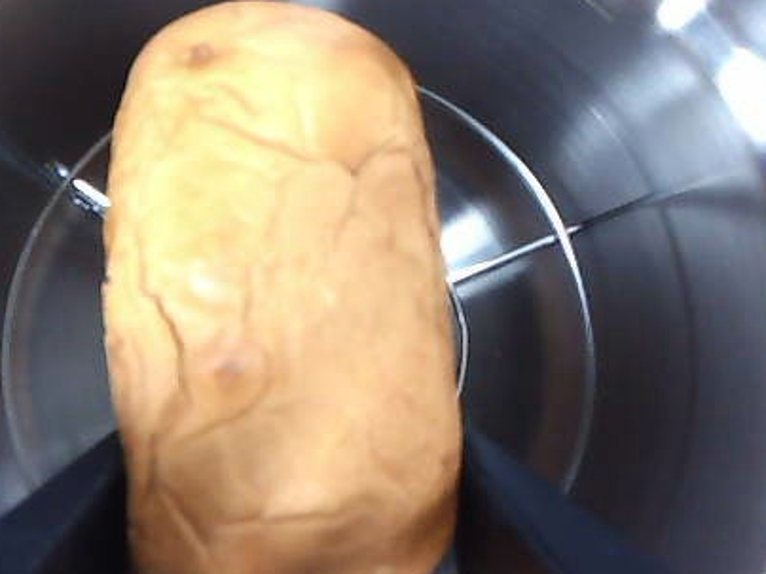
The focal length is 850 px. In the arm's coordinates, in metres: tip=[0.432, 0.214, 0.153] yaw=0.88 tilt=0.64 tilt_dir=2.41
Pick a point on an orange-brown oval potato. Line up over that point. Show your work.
Orange-brown oval potato: pixel (281, 355)
Going straight down, the gripper lands at: (297, 454)
Error right in the image ~ -0.004 m
Error up in the image ~ 0.010 m
Image right, in the arm's axes = (cos(yaw), sin(yaw)) = (cos(0.88), sin(0.88)) = (0.637, 0.771)
Image up, in the arm's axes = (-sin(yaw), cos(yaw)) = (-0.771, 0.637)
Move = error right * image right + error up * image up = -0.004 * (0.637, 0.771) + 0.010 * (-0.771, 0.637) = (-0.010, 0.003) m
Goal = tip + move = (0.432, 0.214) + (-0.010, 0.003) = (0.422, 0.217) m
Distance to move = sqrt((-0.010)**2 + 0.003**2) = 0.010 m
Lined up before moving (within 0.02 m)? 0.010 < 0.02, so yes
